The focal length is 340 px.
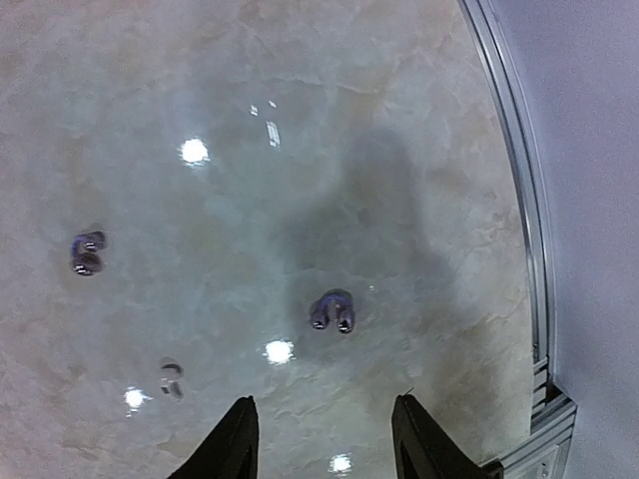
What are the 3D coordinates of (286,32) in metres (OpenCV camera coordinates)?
(-0.022, -0.127, 0.183)

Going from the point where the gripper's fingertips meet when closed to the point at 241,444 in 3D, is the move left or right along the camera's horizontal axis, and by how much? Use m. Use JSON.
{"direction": "left", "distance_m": 0.021}

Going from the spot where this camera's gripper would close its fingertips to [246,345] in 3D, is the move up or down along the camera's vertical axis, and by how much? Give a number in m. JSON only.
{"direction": "down", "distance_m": 0.022}

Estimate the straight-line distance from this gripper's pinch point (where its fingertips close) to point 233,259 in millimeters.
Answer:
136

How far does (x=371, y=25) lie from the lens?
0.188 meters

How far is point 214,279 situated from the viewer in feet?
0.695

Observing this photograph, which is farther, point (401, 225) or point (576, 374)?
point (576, 374)

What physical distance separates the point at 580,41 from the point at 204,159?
0.887ft

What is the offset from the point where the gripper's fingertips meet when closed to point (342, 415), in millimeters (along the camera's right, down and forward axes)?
(17, 92, 158)

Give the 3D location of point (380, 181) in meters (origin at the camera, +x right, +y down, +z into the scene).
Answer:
(0.038, -0.036, 0.212)

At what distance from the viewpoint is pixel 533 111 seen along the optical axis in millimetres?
233

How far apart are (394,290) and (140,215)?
0.178 m

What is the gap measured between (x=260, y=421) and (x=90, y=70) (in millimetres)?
286

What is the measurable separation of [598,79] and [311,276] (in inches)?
9.75

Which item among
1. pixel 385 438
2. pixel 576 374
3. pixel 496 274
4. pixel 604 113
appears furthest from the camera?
pixel 576 374

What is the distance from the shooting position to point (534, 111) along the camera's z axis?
23.2cm

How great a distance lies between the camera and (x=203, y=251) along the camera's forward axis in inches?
8.15

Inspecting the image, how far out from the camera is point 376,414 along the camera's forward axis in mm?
256

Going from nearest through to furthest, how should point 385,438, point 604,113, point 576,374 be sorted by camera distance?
point 604,113, point 385,438, point 576,374

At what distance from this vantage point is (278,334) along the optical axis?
8.92 inches

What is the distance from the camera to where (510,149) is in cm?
22.5

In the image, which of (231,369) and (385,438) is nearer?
(231,369)

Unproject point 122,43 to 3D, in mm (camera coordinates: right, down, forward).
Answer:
(-128, -125, 168)

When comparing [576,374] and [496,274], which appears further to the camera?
[576,374]

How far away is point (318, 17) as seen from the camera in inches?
7.20

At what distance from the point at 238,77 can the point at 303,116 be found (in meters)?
0.047
